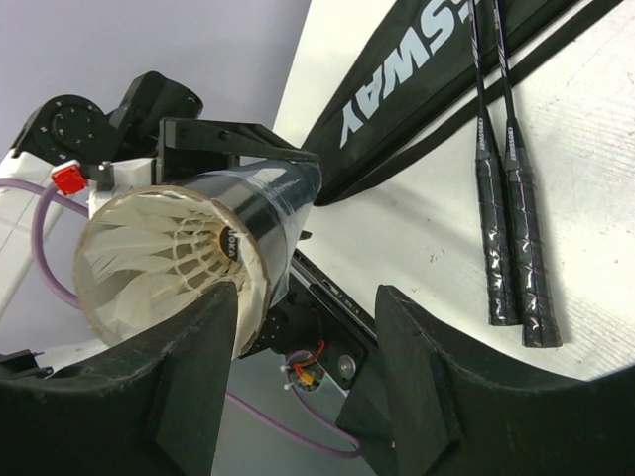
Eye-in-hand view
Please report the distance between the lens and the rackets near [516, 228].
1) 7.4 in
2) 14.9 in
2) 14.9 in
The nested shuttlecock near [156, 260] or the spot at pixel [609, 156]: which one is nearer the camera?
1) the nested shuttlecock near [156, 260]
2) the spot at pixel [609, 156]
1) the nested shuttlecock near [156, 260]
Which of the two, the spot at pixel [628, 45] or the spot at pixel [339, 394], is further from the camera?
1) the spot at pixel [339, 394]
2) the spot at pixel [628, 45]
1) the spot at pixel [339, 394]
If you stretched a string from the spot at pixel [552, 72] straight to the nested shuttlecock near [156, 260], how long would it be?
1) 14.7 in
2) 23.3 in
1) 14.7 in
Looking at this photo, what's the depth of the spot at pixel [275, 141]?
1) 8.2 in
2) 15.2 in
2) 15.2 in
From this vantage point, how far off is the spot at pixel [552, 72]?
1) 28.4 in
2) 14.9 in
2) 14.9 in
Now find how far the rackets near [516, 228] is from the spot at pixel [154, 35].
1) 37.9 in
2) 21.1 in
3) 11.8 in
2) 21.1 in
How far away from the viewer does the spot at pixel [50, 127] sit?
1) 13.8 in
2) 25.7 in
1) 13.8 in
